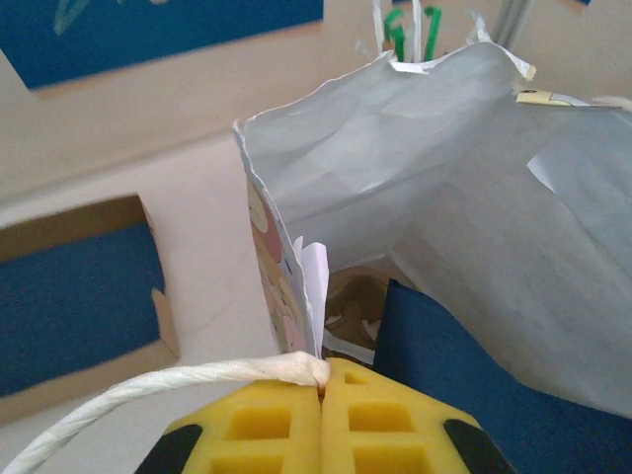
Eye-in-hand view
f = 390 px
Operator: The spot at pixel 506,101 is how far from the camera? Use meters.
Robot: roughly 0.150 meters
Operator: which is nearer, the spot at pixel 358,65 or the twisted white paper handle at 148,386
Robot: the twisted white paper handle at 148,386
Operator: Given 1 meter, is the spot at pixel 199,242 nearer the camera than that? (Y/N)
Robot: Y
Operator: which is deeper the spot at pixel 211,335 or the spot at pixel 82,375
Robot: the spot at pixel 211,335
